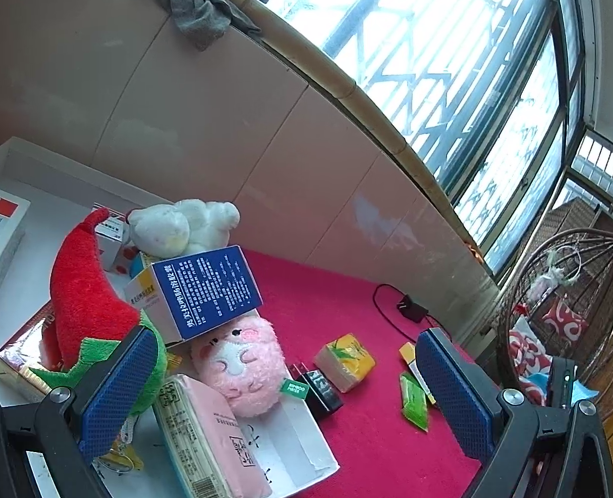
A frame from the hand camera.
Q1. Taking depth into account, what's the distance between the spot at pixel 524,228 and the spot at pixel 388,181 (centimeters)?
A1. 216.7 centimeters

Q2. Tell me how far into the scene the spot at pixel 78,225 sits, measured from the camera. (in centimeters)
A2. 14.6 centimeters

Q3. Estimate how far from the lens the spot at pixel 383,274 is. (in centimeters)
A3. 77.9 centimeters

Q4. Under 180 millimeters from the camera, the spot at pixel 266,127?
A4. Nope

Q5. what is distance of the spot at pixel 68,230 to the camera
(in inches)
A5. 8.6 inches

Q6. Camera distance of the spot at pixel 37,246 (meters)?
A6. 0.176 meters

